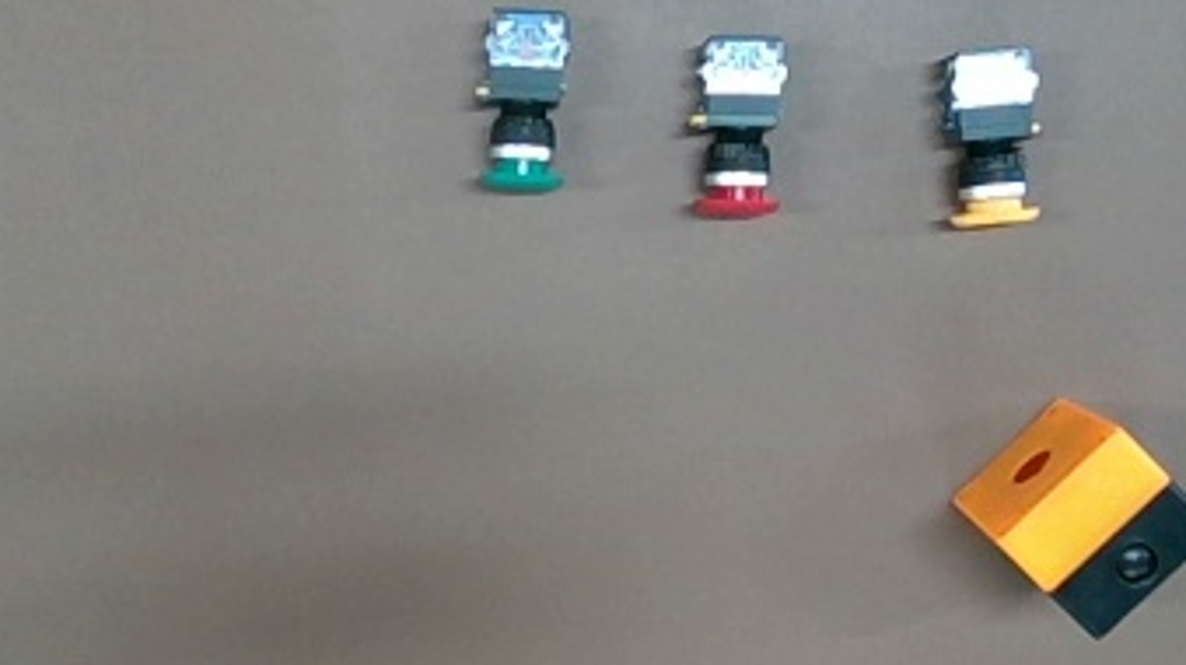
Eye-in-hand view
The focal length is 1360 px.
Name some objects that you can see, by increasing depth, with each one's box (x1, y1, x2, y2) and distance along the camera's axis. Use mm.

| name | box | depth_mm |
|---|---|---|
| small toy figure | [689, 35, 787, 220] | 600 |
| small toy figure | [476, 7, 570, 192] | 600 |
| small toy figure | [941, 49, 1039, 231] | 603 |

